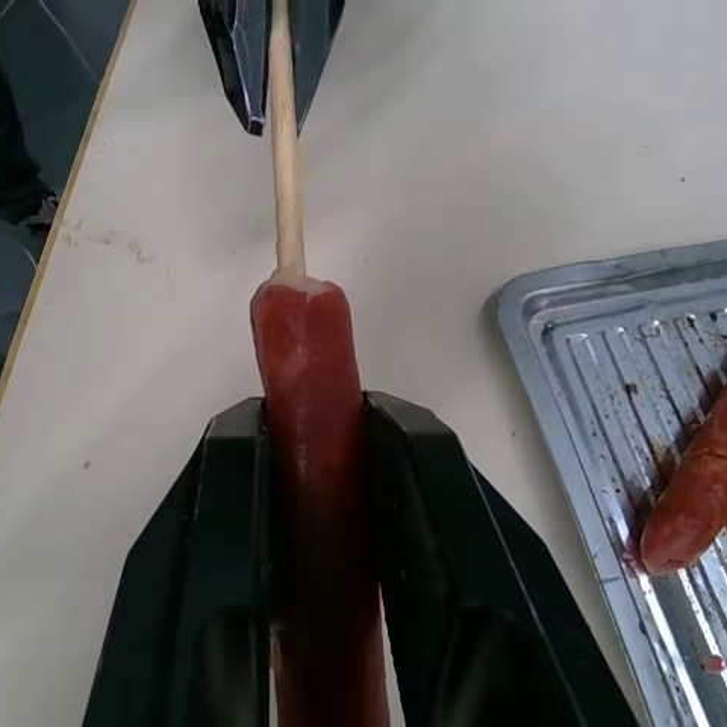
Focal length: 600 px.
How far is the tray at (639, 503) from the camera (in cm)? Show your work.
Physical size ≈ 13.2 cm
Edges: (639, 255), (639, 691)
Size in the image = 691 − 255 = 436 px
Depth = focal length × physical size ÷ size in the image = 600 × 13.2 ÷ 436 = 18.2 cm
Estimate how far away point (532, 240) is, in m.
0.216
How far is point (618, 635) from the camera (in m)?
0.162
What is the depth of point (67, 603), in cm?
17.6
